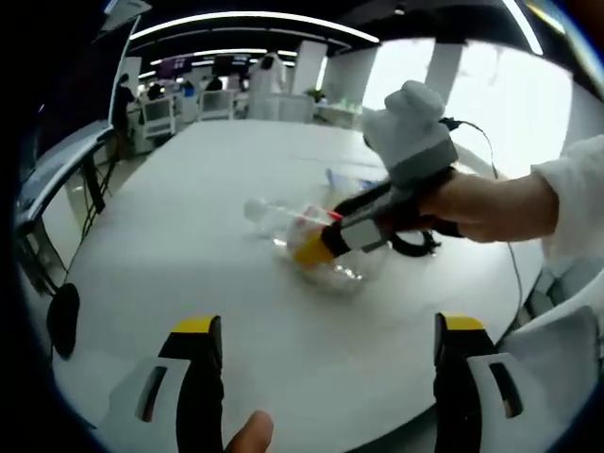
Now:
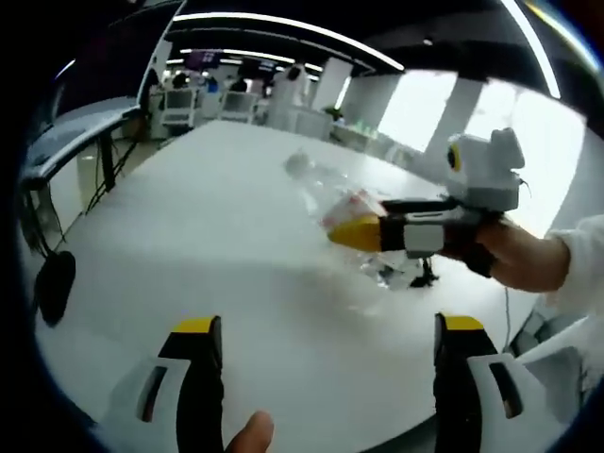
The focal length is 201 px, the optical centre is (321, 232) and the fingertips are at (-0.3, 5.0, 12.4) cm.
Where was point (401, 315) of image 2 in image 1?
[404, 289]
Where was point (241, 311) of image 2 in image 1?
[237, 312]
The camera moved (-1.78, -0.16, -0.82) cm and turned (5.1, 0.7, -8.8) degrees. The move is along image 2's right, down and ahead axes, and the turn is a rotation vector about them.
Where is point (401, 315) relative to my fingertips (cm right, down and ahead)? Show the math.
In image 1: (404, 289)
Lens distortion: too large to triangulate
Depth: about 24.2 cm
Right of the camera: about 10.9 cm
Down from the camera: about 11.3 cm
From the fingertips = (right, down, depth) - fingertips = (10.9, 11.3, 24.2) - (-0.3, 5.0, 12.4) = (11.2, 6.3, 11.8) cm
Between the fingers? no
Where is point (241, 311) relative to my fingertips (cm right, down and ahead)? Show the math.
In image 1: (237, 312)
Lens distortion: too large to triangulate
Depth: about 17.8 cm
Right of the camera: about -8.0 cm
Down from the camera: about 7.9 cm
From the fingertips = (right, down, depth) - fingertips = (-8.0, 7.9, 17.8) - (-0.3, 5.0, 12.4) = (-7.7, 2.9, 5.4) cm
Between the fingers? no
